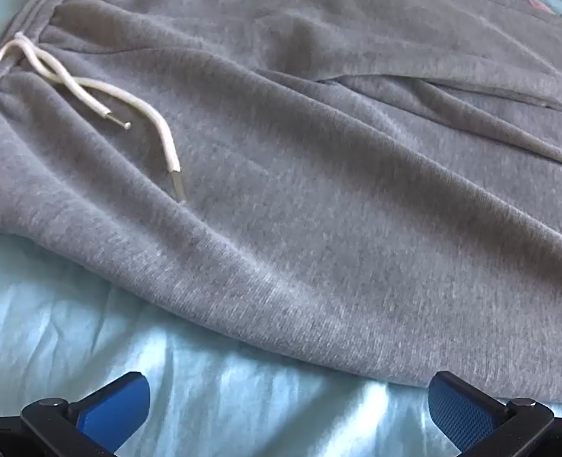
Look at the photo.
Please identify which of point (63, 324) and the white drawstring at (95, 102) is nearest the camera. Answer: Point (63, 324)
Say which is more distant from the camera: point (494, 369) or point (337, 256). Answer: Point (337, 256)
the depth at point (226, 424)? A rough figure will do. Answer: ~182mm
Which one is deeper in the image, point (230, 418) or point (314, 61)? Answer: Point (314, 61)
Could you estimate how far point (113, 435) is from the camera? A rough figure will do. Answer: ~106mm
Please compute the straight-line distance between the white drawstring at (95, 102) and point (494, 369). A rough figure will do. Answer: ~296mm
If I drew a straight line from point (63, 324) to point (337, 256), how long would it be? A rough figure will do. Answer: ~148mm
